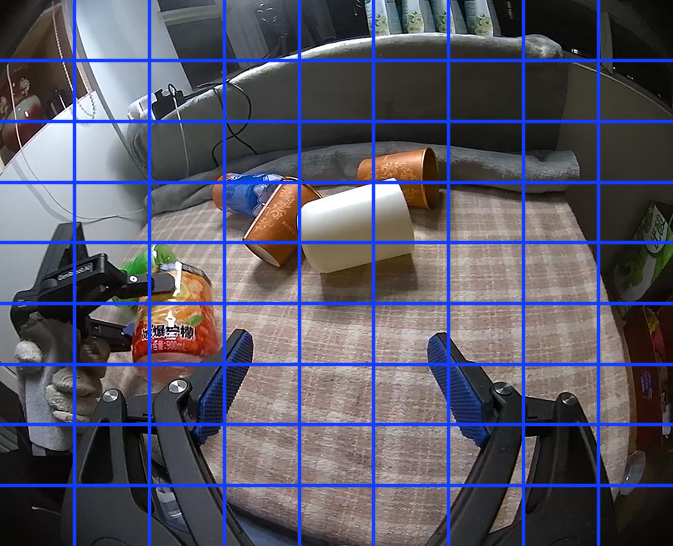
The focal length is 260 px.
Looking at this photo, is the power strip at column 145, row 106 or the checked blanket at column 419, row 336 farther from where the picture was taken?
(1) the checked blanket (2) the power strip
2
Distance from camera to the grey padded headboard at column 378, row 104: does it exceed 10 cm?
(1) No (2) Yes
2
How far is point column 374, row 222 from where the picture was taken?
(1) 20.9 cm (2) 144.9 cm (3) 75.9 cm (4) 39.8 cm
1
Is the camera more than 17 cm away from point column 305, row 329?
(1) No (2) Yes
2
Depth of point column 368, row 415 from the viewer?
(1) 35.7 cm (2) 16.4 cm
2
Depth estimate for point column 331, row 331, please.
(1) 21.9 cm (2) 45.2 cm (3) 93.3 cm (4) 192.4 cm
1
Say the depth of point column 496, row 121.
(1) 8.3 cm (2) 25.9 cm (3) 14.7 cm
2
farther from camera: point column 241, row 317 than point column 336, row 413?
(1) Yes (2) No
1
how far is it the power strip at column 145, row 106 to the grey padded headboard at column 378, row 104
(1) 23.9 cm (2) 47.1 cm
2
